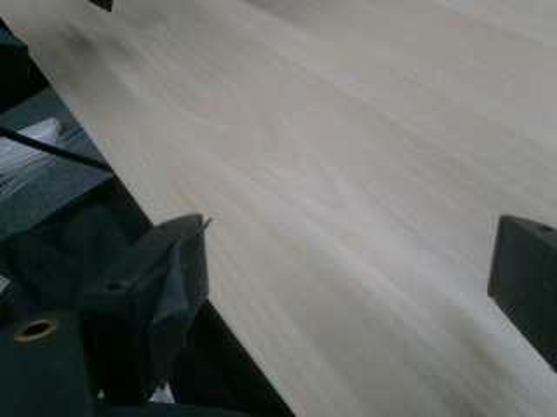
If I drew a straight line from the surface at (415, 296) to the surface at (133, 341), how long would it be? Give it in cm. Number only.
9.3

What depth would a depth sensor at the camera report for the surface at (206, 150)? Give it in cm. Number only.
19.0

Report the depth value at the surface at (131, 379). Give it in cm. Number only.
6.4

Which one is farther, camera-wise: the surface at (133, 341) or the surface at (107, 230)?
surface at (107, 230)

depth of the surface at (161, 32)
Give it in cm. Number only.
26.3

